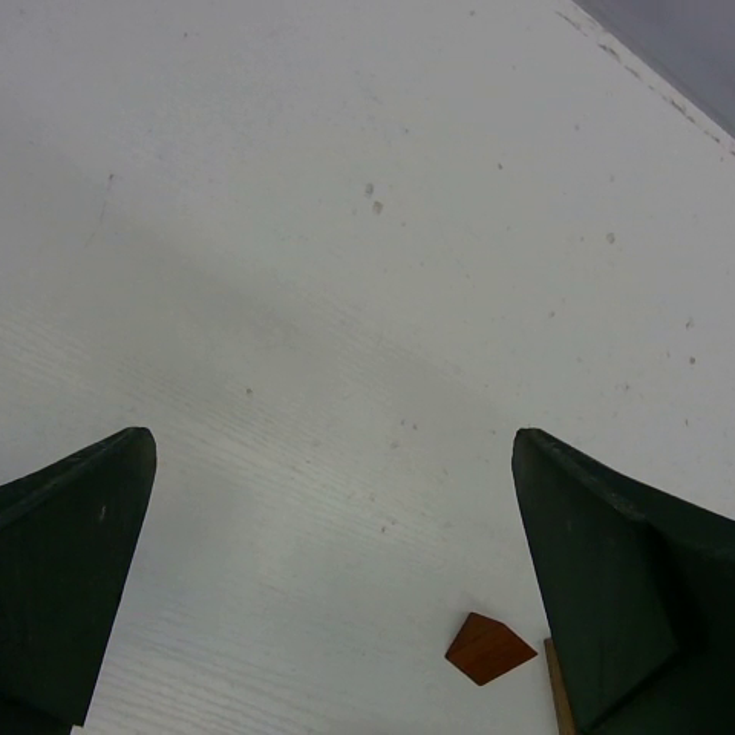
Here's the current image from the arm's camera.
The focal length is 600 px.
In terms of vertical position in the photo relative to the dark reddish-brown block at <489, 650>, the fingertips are further up.
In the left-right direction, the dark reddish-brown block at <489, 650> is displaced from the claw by 78 mm to the right.
